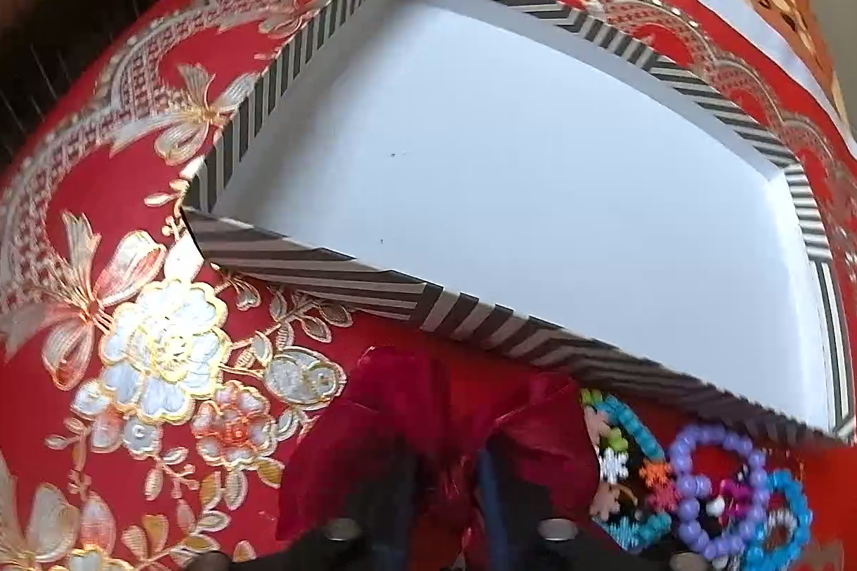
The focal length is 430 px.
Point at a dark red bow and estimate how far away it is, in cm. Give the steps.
Position in the image: (394, 398)
Endpoints: (299, 443), (589, 443)
Size in pixels = 589 - 299 = 290 px
True size ≈ 8.4 cm
Depth = focal length * true size / size in pixels = 430 * 8.4 / 290 = 12.5 cm
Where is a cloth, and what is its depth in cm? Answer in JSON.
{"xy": [109, 405], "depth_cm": 11.8}
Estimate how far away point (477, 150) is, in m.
0.184
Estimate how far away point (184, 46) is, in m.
0.171
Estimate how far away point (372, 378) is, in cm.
12.4
